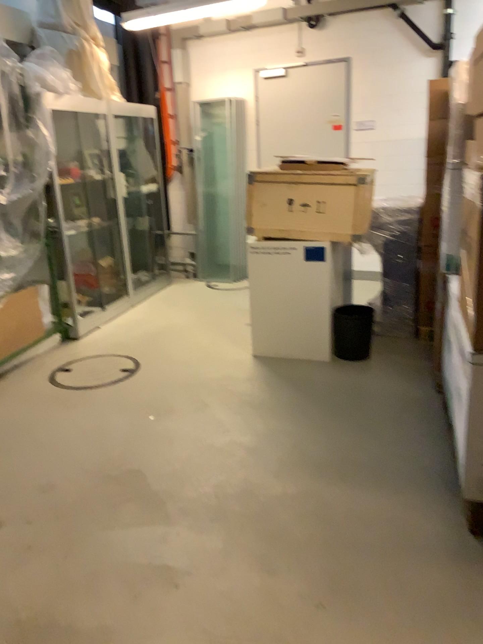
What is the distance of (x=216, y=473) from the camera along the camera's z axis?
2.62m

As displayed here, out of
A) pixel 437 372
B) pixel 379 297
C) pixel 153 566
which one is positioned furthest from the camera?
pixel 379 297

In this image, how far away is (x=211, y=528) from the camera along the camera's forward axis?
2.23 metres

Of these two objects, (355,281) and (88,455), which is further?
(355,281)

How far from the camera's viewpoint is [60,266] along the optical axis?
4574mm

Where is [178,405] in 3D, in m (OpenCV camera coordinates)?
(-0.39, 0.56, 3.36)

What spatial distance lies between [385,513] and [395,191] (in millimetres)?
2603

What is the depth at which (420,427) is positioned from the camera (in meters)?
2.94

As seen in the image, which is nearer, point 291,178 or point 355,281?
point 291,178

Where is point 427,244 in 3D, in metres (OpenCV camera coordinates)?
(1.37, -0.52, 3.93)

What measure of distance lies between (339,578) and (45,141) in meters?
3.82

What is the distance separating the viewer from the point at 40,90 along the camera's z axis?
4133 millimetres

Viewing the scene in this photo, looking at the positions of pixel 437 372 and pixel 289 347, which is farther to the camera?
pixel 289 347

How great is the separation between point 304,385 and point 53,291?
92.2 inches

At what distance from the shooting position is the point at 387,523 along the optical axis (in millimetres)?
2217

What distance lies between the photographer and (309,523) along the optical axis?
2.24 m

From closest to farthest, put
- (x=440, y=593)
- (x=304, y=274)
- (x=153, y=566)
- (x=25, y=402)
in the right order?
(x=440, y=593), (x=153, y=566), (x=25, y=402), (x=304, y=274)

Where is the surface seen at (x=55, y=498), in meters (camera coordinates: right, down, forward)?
(-0.86, 0.85, 2.51)

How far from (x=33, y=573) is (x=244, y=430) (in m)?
1.30

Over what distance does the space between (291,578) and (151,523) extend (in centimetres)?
67

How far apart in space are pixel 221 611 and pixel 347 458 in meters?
1.08

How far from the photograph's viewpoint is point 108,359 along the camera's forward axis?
162 inches

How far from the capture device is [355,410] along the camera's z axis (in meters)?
3.18
